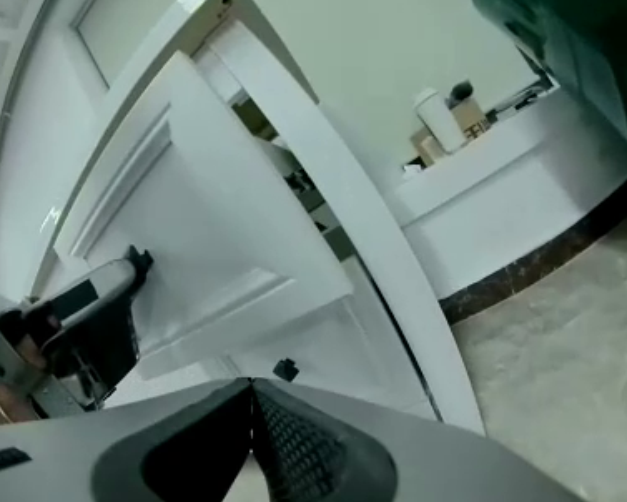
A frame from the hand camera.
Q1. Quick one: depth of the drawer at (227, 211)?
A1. Estimated at 0.167 meters.

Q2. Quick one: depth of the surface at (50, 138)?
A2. Estimated at 0.932 meters.

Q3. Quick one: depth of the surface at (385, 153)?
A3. Estimated at 0.870 meters.

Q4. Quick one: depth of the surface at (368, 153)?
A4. Estimated at 0.880 meters.

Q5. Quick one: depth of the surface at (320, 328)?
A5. Estimated at 0.305 meters.

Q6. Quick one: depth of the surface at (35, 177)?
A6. Estimated at 1.051 meters.

